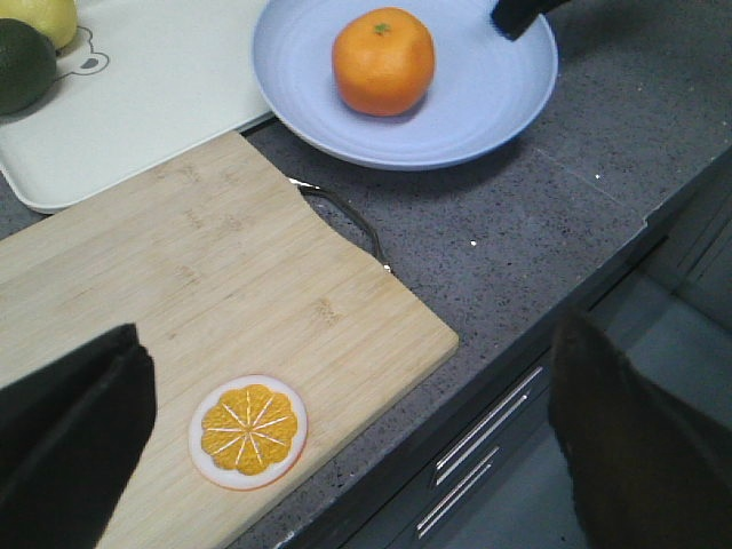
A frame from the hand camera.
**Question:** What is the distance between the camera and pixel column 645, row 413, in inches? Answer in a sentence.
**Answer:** The camera sees pixel column 645, row 413 at a depth of 3.0 inches.

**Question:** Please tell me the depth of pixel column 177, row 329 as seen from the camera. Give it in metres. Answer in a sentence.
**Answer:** Pixel column 177, row 329 appears at a camera distance of 0.319 metres.

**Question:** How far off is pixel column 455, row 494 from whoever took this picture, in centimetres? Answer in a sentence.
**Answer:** Along the camera's viewing axis, pixel column 455, row 494 is 72.7 centimetres out.

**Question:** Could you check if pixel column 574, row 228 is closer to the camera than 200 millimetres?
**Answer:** nope

